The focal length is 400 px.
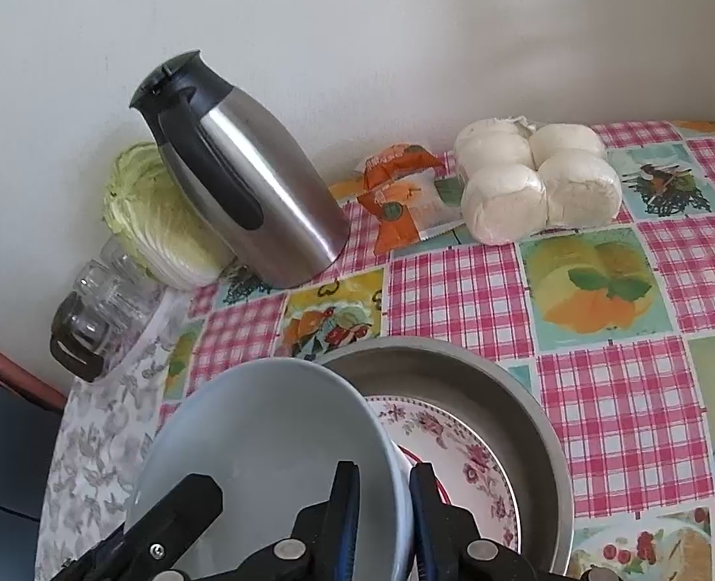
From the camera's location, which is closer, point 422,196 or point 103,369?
point 422,196

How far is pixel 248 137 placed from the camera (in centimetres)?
33.6

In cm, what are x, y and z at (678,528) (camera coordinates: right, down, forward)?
(20.6, 13.9, 15.6)

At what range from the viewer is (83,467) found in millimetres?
448

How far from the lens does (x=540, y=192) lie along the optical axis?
299 millimetres

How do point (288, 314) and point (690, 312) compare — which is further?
point (288, 314)

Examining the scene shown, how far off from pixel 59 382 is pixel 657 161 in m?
1.816

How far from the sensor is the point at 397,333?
343 millimetres

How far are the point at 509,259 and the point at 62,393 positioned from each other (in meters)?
1.756

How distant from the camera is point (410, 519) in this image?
0.083 metres

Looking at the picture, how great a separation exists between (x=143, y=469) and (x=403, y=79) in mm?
478

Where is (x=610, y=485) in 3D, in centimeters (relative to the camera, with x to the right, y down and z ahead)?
(16.6, 11.9, 19.7)

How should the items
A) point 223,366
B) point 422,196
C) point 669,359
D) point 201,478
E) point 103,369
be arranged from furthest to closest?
point 103,369 > point 223,366 > point 422,196 > point 669,359 > point 201,478

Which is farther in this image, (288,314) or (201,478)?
(288,314)

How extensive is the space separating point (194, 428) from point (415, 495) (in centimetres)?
9.3

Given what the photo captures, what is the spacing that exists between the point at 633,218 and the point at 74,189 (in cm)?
81.6

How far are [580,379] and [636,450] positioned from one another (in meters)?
0.068

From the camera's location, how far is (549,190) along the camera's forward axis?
0.298m

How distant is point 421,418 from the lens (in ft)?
0.765

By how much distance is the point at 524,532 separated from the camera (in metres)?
0.170

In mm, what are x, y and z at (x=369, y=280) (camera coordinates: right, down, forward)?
(12, -10, 397)

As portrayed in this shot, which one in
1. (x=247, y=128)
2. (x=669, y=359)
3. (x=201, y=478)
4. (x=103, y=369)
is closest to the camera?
(x=201, y=478)

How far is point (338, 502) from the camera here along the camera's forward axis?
0.089m
